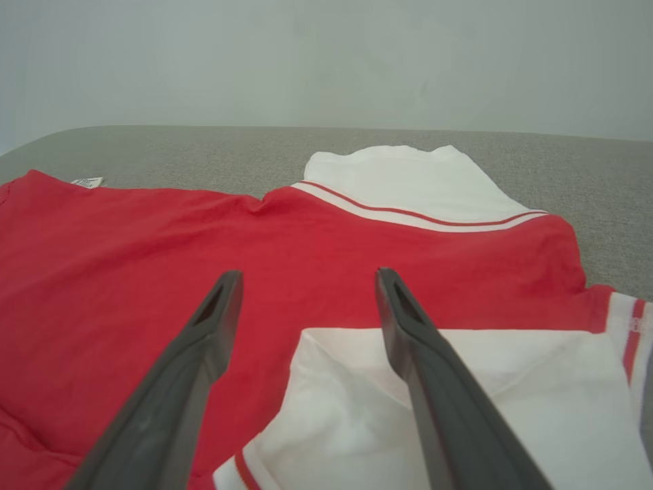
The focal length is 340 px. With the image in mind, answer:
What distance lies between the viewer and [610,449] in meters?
0.100

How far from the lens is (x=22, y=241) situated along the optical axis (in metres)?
0.226

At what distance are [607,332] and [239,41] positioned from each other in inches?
20.75

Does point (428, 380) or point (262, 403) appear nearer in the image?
point (428, 380)

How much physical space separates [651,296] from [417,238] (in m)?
0.107

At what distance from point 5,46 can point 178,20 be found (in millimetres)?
407

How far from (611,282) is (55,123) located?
0.918m

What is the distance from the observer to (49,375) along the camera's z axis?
14.5 centimetres

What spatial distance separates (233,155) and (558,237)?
0.253 metres

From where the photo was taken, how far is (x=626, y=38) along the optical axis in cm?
34.1

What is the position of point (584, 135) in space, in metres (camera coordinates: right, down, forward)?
(0.307, -0.130, 0.407)

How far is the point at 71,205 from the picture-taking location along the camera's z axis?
0.256 meters

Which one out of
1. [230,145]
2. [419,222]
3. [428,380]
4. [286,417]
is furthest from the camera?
[230,145]

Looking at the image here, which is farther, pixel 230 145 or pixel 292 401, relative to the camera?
pixel 230 145

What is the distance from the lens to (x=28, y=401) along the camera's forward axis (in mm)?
136

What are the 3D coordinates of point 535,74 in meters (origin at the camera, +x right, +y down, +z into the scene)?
(0.235, -0.191, 0.389)

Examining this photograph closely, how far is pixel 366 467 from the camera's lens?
104mm

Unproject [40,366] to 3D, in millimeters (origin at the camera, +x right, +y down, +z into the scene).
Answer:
(-136, 57, 149)

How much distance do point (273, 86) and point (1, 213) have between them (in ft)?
1.216

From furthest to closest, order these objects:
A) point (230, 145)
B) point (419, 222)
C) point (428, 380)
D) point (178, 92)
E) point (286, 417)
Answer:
point (178, 92) > point (230, 145) > point (419, 222) > point (286, 417) > point (428, 380)

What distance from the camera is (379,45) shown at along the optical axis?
16.87 inches

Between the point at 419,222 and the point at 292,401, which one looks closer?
the point at 292,401

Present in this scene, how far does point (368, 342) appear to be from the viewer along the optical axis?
0.455 ft
